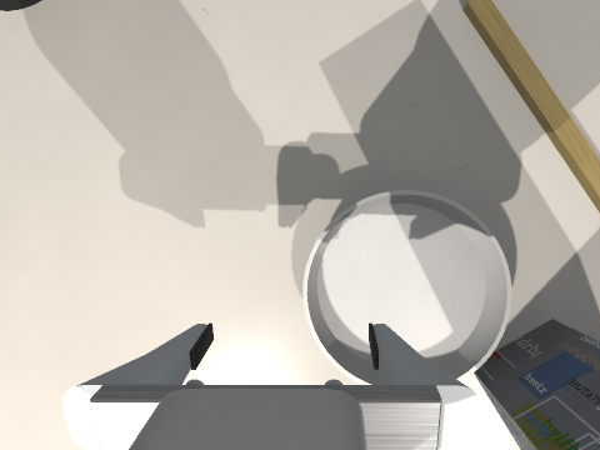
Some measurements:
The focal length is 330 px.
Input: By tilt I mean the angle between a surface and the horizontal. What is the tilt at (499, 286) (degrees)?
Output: Approximately 78 deg
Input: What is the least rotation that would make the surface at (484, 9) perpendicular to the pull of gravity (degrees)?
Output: Approximately 0 deg
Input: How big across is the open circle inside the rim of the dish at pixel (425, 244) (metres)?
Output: Approximately 0.097 metres
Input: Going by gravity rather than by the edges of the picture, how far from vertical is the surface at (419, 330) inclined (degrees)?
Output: Approximately 90 deg
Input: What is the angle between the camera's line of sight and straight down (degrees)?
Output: Approximately 8 deg
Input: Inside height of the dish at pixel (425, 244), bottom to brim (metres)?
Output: Approximately 0.016 metres
